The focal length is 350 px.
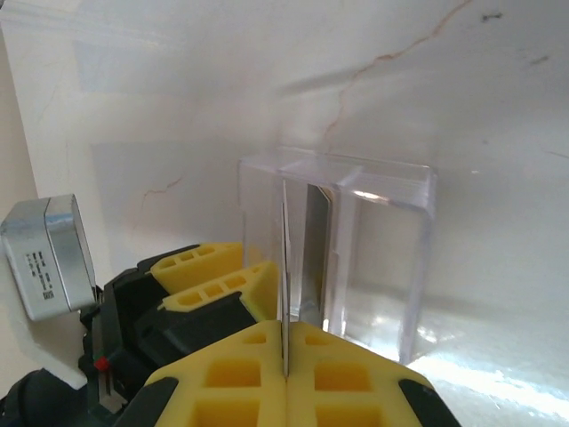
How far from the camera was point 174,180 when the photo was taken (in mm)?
296

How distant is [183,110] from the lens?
10.59 inches

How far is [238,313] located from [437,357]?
98 mm

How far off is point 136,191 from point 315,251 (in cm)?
23.0

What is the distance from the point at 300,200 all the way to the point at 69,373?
13.9 centimetres

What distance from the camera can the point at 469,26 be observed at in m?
0.13

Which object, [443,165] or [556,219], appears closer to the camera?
[556,219]

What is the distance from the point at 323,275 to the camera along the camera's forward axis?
19.9cm

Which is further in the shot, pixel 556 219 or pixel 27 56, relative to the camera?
pixel 27 56

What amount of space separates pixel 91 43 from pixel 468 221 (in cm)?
39.4

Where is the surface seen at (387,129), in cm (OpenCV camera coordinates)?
(4.9, -3.9, 16.2)

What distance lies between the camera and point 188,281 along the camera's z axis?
0.664 feet

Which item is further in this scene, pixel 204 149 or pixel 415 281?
pixel 204 149

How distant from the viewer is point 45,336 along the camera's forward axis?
0.504ft

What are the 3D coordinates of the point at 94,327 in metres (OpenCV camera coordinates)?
(-0.092, 0.056, 0.170)

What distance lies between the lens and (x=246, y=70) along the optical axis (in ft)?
0.71

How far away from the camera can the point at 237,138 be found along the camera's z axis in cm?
23.3

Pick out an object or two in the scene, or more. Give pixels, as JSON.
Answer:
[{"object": "clear stand", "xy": [384, 236]}]
